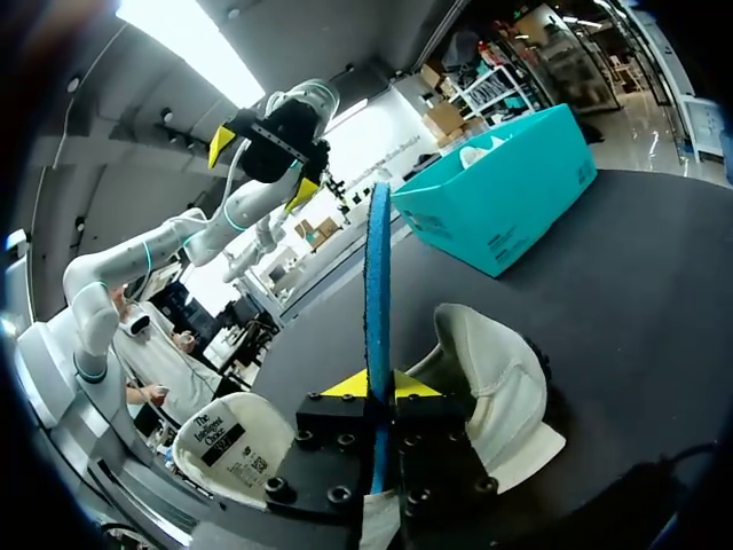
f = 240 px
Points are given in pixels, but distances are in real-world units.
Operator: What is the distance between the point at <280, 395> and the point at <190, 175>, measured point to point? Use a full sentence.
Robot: The estimated distance from the point at <190, 175> to the point at <280, 395> is 464.3 cm.
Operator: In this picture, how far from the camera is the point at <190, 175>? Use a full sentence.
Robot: The point at <190, 175> has a depth from the camera of 298.8 cm.
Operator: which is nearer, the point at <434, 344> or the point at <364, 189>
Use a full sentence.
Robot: Of the point at <434, 344> and the point at <364, 189>, the one in front from the camera's view is the point at <434, 344>.
